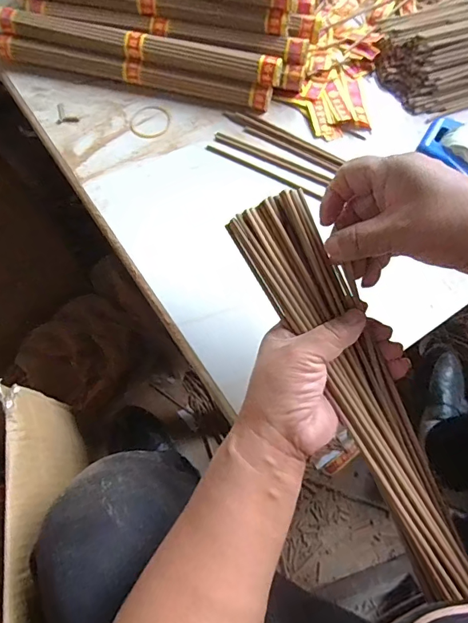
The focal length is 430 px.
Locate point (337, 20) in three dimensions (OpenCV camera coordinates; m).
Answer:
(0.127, -0.356, 0.530)

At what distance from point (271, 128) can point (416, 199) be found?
26.5 centimetres

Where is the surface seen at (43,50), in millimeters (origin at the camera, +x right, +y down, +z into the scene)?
(-215, -296, 492)

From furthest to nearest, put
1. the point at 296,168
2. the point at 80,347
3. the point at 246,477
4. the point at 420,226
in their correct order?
1. the point at 80,347
2. the point at 296,168
3. the point at 246,477
4. the point at 420,226

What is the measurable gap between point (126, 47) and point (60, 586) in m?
0.501

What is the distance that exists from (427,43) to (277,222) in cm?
32.7

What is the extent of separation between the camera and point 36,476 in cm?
38.1

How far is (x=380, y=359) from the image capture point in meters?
0.295

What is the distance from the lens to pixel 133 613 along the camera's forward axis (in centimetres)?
26.1

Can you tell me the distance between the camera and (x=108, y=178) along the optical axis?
0.450m

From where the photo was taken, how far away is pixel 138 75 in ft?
1.571

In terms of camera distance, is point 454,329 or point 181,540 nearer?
point 181,540

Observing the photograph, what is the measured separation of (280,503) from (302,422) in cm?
5.3

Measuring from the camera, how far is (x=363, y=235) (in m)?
0.265

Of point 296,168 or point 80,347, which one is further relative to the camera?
point 80,347

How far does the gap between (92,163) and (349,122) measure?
276 millimetres

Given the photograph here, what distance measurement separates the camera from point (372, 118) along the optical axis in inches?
18.65

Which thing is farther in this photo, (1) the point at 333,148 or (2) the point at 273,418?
(1) the point at 333,148

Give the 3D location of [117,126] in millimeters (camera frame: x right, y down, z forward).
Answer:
(-128, -204, 477)

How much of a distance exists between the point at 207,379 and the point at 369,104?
0.355 metres

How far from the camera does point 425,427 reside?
676 millimetres

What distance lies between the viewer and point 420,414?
703 millimetres

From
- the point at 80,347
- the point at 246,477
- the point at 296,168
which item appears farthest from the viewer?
the point at 80,347
